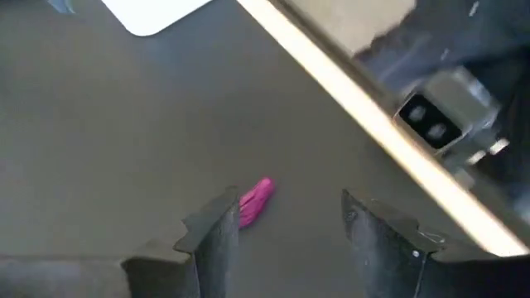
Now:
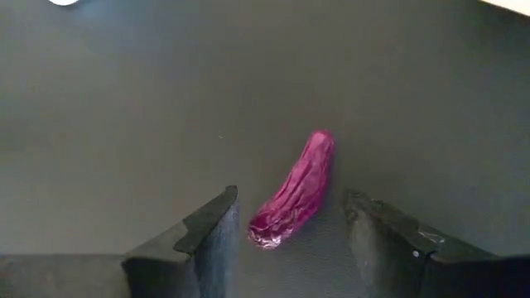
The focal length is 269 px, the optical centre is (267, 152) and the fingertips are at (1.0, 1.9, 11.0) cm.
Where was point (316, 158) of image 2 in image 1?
[257, 196]
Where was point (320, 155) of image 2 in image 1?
[262, 193]
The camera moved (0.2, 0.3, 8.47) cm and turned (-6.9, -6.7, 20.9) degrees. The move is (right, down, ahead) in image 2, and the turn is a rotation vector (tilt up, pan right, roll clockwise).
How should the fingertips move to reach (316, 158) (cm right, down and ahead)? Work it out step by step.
In image 1: (257, 196)
Lens distortion: small
Corrected for the turn = (257, 196) rotated by (6.9, 6.7, -20.9) degrees = (298, 159)
Shift in x = 298 - 316 = -18 px
Pixels from centre = 298 - 267 = 31 px
Depth = (focal length × move right - pixels from centre × move ahead) / shift = (269 × 0.2 - 31 × 8.47) / (-18) = (53.8 - 262.57) / (-18) = -208.77 / (-18) = 11.6 cm
Right of the camera = (x - centre x) × depth / focal length = (316 - 267) × 11.6 / 269 = 2.1 cm
Down from the camera = (y - centre y) × depth / focal length = (158 - 152) × 11.6 / 269 = 0.3 cm
Offset = (right, down, depth) - fingertips = (2.1, 0.3, 11.6) - (1.0, 1.9, 11.0) = (1.1, -1.6, 0.6) cm
Between the fingers? maybe
